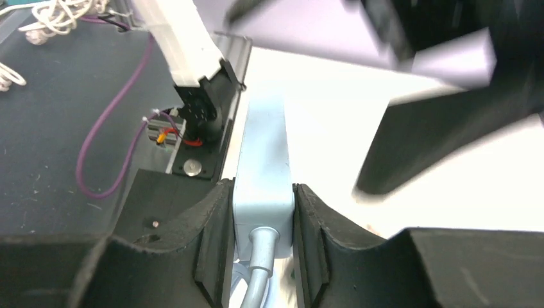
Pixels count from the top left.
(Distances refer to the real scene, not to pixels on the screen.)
The distance separating the spot at pixel (265, 172) and the spot at pixel (269, 101) is roughly 0.08 meters.
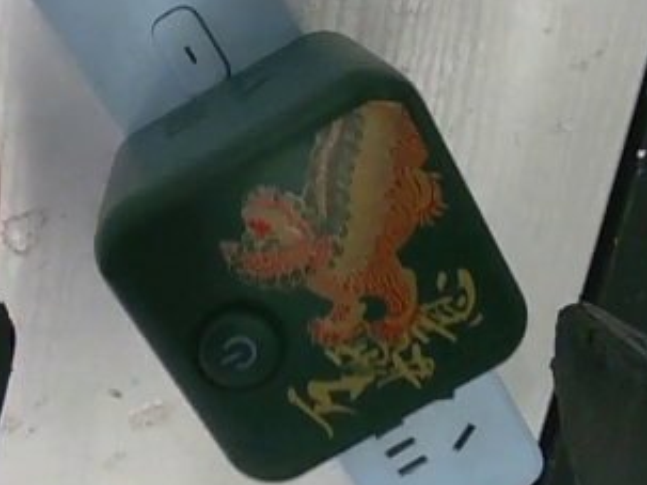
The distance separating the spot at pixel (169, 411) and the spot at pixel (633, 280) is roughly 0.13 meters.
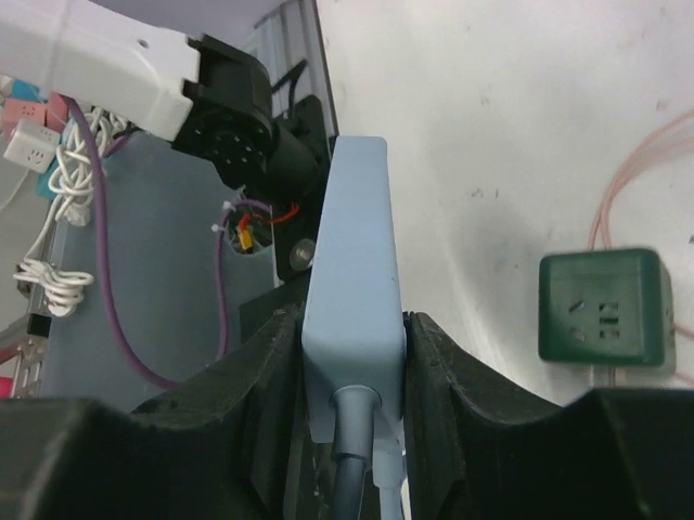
The distance separating the spot at pixel (200, 326) and the spot at pixel (450, 348) is roughly 0.42 meters.
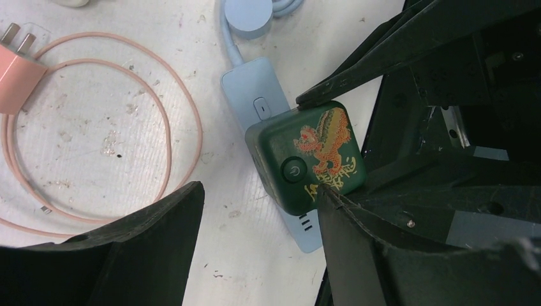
The distance separating the spot at pixel (124, 196) and the spot at pixel (266, 45) is roughly 0.18 meters.
